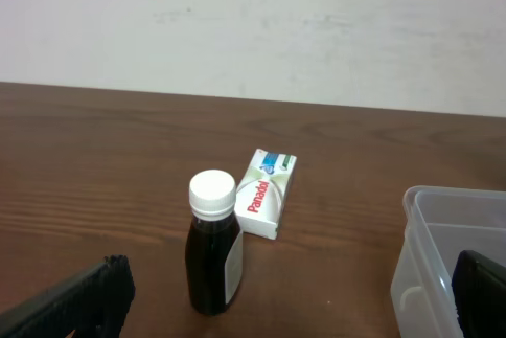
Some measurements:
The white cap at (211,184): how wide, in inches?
Roughly 1.1 inches.
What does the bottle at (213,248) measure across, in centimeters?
4.0 centimeters wide.
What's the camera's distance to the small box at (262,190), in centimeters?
Its depth is about 34.7 centimeters.
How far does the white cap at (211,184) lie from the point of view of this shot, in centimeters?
Depth: 21.8 centimeters.
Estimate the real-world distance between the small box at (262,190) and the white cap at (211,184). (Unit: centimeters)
It's about 13.3 centimeters.
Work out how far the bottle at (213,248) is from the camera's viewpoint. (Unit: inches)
The bottle at (213,248) sits about 8.8 inches away.
